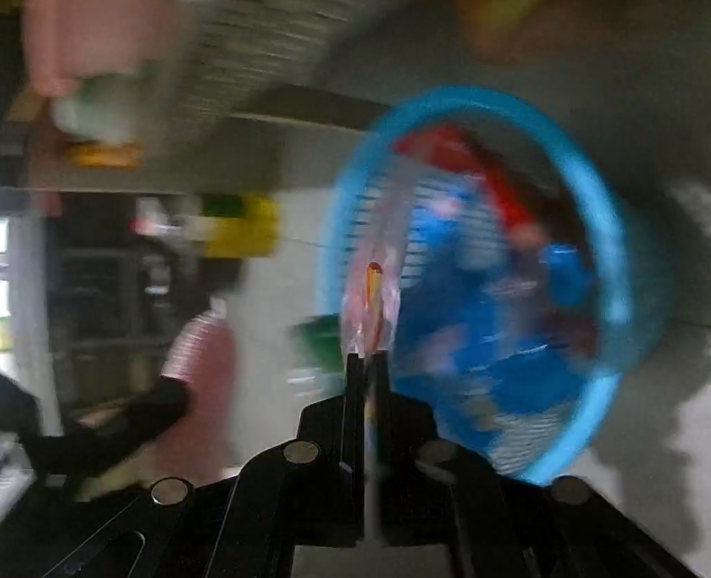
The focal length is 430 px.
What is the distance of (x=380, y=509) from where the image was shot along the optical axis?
74 mm

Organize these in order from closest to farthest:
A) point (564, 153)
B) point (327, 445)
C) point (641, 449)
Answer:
point (327, 445), point (564, 153), point (641, 449)

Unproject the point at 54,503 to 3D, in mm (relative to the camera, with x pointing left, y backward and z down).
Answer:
(153, -156, 110)

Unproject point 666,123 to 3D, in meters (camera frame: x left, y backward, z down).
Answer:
(-0.216, -0.222, -0.113)

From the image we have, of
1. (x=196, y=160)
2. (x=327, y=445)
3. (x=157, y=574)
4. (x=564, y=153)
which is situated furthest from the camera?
(x=196, y=160)

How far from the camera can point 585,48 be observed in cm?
26.5

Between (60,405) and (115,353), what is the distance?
0.33m

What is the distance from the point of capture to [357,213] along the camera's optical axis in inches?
12.32

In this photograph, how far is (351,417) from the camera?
0.10 metres

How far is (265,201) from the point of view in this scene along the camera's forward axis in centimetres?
100.8

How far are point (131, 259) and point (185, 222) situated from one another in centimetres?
54.9

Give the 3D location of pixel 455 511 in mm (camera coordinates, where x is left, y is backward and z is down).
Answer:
(-17, -65, 38)

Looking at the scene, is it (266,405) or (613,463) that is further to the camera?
(266,405)

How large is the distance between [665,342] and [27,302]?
1.35m

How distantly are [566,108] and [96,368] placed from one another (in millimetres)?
1631

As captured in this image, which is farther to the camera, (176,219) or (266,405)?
(266,405)

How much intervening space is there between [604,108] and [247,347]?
1.19 m

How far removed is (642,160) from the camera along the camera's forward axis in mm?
243

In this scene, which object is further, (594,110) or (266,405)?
(266,405)

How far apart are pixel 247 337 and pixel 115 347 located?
0.57 m

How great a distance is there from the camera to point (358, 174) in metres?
0.30

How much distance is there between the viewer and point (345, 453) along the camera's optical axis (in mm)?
86

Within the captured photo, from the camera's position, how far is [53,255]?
43.03 inches
